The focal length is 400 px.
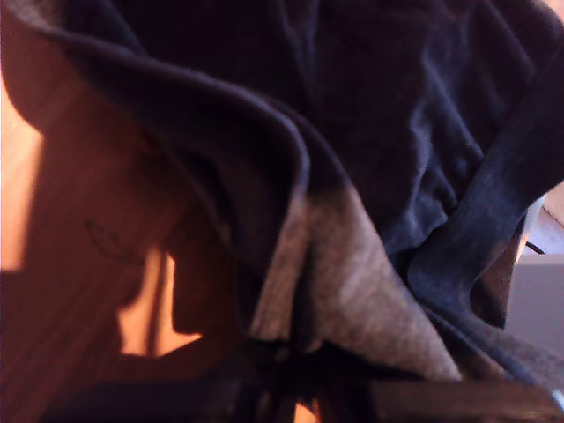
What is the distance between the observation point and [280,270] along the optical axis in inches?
3.59

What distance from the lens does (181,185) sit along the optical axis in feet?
0.404

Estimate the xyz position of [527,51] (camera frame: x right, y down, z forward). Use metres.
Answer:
(0.091, -0.065, 0.154)

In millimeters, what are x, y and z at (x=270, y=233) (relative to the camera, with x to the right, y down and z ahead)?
(-6, 4, 115)

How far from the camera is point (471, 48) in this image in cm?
15.1

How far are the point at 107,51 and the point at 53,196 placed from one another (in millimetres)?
41

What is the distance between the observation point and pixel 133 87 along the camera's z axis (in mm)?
108

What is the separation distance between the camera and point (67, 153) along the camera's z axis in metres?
0.110

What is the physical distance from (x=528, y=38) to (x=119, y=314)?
176 millimetres

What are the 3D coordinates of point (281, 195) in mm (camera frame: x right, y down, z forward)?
(-3, -7, 112)

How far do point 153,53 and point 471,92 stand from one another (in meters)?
0.116

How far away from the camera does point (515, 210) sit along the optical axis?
0.517 feet

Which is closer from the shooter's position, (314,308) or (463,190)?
(314,308)

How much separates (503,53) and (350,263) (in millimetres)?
120

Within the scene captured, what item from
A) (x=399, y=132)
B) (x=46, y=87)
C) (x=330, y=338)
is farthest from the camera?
(x=399, y=132)

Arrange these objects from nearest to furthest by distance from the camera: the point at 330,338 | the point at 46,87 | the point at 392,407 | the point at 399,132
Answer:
the point at 392,407 < the point at 330,338 < the point at 46,87 < the point at 399,132

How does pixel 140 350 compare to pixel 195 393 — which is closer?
pixel 195 393

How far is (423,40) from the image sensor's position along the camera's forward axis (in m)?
0.140

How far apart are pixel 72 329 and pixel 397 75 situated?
0.423ft

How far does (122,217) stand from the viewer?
0.116 m

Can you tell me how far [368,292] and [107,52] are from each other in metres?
0.089

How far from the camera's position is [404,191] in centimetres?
13.6

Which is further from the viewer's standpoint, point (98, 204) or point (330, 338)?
point (98, 204)
